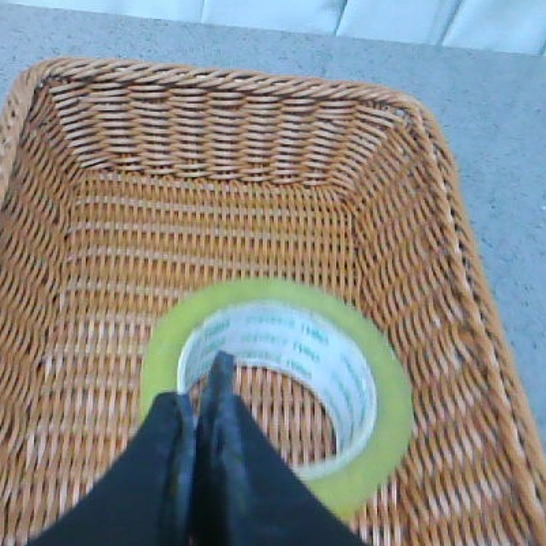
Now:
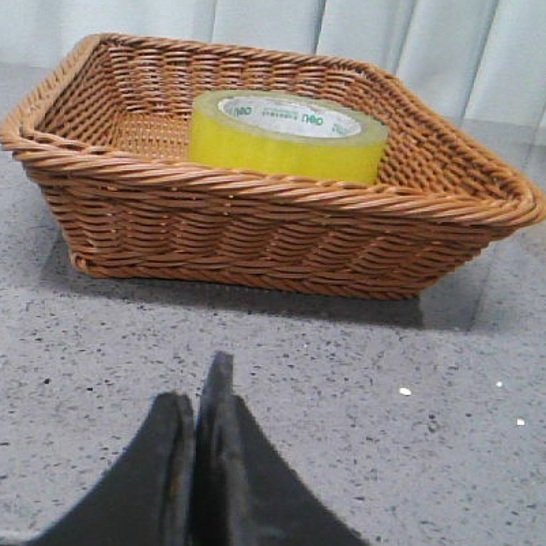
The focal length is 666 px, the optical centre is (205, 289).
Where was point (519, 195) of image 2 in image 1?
out of view
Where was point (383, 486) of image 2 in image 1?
out of view
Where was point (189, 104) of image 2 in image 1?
[167, 153]
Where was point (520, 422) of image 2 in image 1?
out of view
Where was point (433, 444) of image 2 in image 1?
out of view
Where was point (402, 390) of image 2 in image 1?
out of view
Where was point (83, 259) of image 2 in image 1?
out of view
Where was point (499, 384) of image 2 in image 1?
out of view
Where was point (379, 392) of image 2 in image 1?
out of view
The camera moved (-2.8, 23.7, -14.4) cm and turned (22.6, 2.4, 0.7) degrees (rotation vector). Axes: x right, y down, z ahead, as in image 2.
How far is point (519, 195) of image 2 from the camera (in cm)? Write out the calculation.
Same point in image 1: out of view, so can't triangulate
Depth by eye ≈ 29.8 cm
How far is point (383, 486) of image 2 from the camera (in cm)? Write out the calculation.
Same point in image 1: out of view, so can't triangulate
Depth by eye ≈ 21.5 cm
